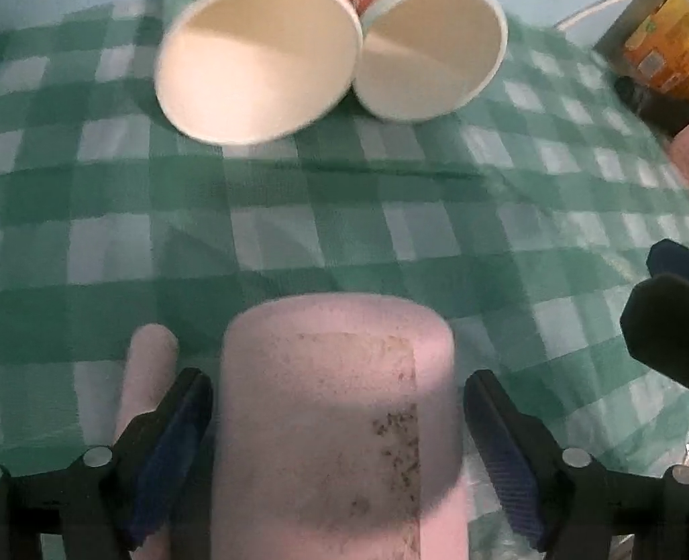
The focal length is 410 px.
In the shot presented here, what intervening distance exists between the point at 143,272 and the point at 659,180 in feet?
1.404

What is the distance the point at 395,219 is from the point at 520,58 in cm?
23.6

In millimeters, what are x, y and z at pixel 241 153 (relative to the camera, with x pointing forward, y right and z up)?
(181, -47, 58)

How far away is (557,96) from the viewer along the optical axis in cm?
29.6

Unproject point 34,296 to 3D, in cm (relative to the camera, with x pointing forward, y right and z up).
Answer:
(12.9, -12.2, -0.8)

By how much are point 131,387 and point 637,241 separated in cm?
33.0

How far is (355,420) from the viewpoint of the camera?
85mm

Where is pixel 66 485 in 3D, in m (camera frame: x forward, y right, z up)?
(0.062, -0.056, -0.042)

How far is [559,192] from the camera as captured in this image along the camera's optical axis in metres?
0.243

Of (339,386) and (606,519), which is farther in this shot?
(339,386)

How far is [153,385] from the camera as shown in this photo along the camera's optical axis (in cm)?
12.1

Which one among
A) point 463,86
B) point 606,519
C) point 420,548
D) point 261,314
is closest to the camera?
point 606,519

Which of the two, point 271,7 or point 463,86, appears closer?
point 271,7

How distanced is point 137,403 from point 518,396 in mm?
162

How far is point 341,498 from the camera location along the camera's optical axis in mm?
78

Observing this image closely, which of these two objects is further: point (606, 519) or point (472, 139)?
point (472, 139)

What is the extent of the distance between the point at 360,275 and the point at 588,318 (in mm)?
143

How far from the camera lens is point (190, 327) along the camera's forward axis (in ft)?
0.482

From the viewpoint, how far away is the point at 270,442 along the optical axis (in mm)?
84

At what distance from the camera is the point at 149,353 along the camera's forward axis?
125 mm

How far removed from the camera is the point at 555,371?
0.625 ft

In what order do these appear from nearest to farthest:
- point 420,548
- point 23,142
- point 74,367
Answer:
point 420,548 < point 74,367 < point 23,142

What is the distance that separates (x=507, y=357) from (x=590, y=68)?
0.359m
